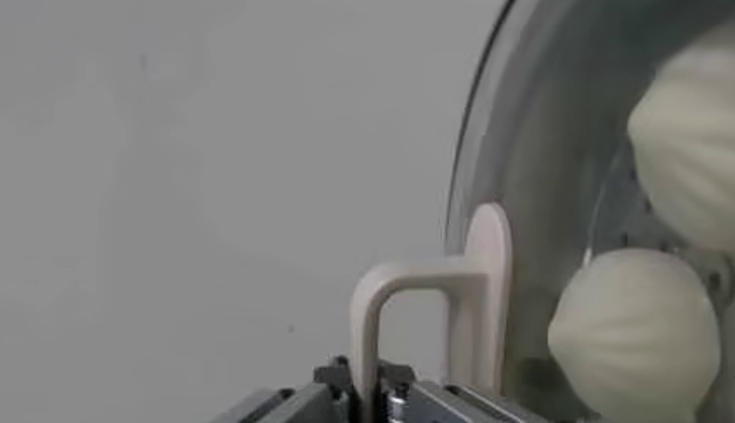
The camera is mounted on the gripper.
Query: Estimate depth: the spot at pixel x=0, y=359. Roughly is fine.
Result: I'd estimate 19 inches.
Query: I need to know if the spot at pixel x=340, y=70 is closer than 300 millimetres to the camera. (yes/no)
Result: No
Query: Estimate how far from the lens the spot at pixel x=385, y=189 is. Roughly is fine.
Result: It's 20 inches away.
